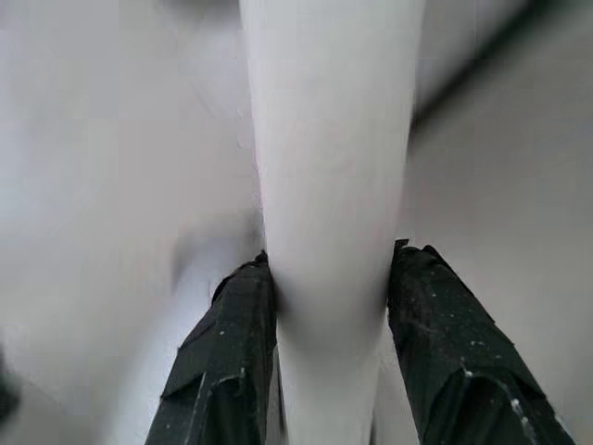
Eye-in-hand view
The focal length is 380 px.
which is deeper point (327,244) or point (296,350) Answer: point (296,350)
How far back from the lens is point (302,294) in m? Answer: approximately 0.086 m
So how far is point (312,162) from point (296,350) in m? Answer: approximately 0.053 m
